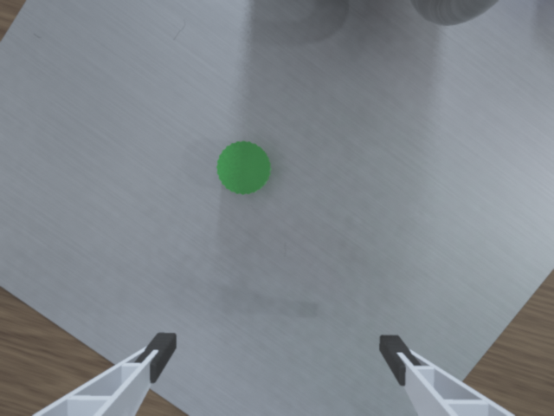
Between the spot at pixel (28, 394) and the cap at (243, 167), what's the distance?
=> 155 millimetres
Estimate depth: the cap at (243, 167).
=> 157 millimetres
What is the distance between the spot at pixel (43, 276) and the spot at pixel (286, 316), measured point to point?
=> 116 millimetres
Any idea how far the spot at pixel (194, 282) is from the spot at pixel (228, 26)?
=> 117 millimetres
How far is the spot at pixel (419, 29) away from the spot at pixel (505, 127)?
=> 58 millimetres
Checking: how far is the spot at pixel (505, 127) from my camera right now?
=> 171 millimetres
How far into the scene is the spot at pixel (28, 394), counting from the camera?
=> 187 millimetres
